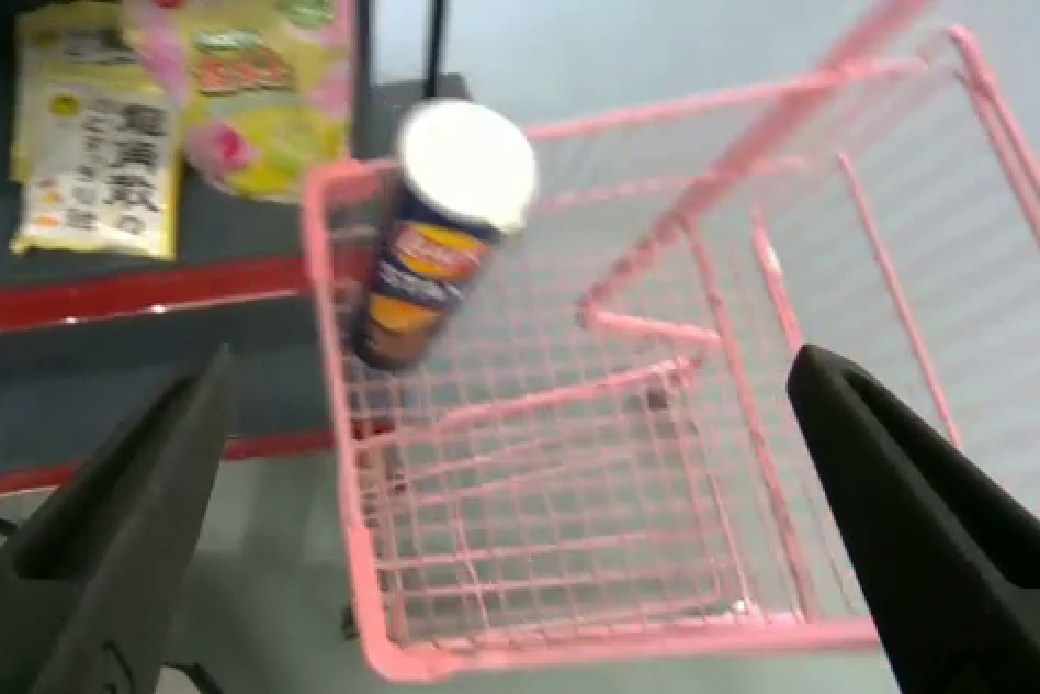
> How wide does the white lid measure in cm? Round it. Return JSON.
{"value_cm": 7}
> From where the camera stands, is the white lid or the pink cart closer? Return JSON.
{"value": "white lid"}
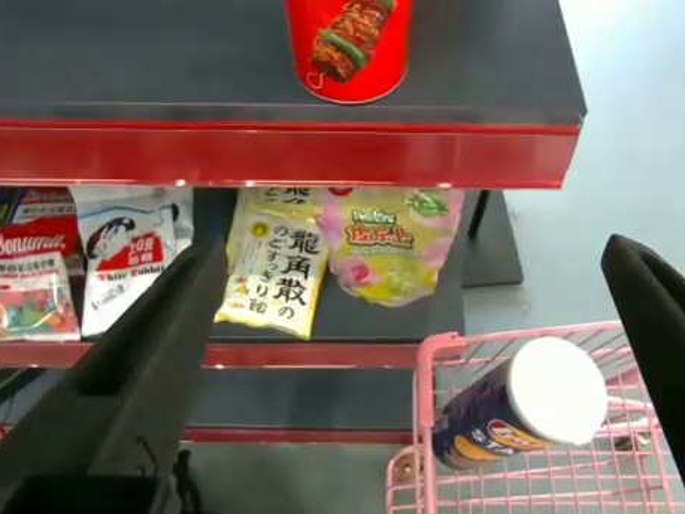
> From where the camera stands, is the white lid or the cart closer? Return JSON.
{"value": "white lid"}
